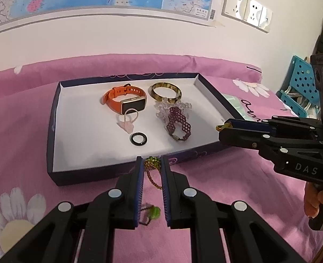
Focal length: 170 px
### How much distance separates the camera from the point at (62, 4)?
8.1 in

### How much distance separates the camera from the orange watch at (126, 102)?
9.5 in

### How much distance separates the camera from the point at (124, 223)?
2.7 in

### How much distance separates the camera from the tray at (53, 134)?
6.9 in

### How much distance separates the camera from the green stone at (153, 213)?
6.1 in

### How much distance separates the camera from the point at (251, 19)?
14.6 in

